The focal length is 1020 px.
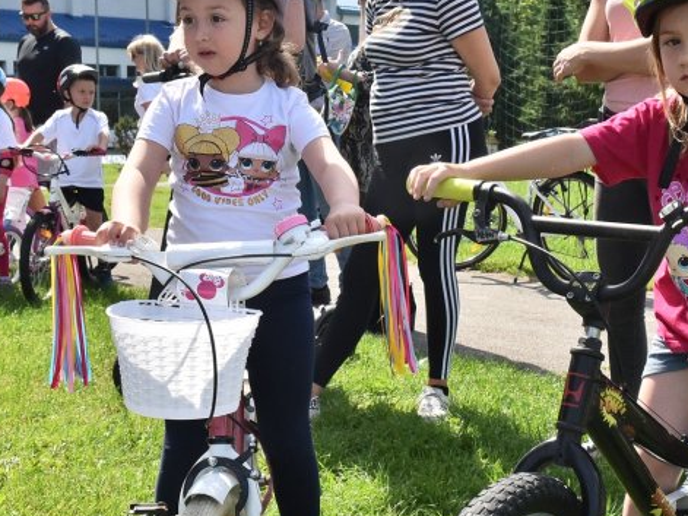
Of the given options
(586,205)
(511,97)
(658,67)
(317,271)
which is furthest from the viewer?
(511,97)

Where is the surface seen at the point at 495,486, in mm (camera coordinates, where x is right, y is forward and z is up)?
(290, 1944, -434)

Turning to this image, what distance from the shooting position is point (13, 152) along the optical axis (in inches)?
326

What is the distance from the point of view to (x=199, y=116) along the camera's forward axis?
2809 millimetres

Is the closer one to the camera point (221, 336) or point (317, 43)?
point (221, 336)

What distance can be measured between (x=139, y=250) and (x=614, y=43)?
5.75 ft

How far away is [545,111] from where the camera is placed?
55.2ft

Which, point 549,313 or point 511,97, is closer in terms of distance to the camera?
point 549,313

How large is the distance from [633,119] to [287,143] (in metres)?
0.93

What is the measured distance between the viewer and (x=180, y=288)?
225 centimetres

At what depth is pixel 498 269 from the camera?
8900 mm

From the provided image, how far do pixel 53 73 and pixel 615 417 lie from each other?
828 cm

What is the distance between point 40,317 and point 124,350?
523cm

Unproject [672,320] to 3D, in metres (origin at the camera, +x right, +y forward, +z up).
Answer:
(0.82, 2.49, -0.16)

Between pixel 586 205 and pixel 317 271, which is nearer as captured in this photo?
pixel 317 271

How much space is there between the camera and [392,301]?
2366mm

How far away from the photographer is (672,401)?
2484mm

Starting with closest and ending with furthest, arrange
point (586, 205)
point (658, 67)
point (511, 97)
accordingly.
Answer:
1. point (658, 67)
2. point (586, 205)
3. point (511, 97)

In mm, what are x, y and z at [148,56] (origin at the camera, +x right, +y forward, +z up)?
(-1564, 8386, 1622)

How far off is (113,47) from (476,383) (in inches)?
1753

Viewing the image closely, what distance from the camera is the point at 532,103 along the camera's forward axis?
51.9 ft

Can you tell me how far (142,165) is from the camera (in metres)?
2.78

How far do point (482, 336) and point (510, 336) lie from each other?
175 millimetres
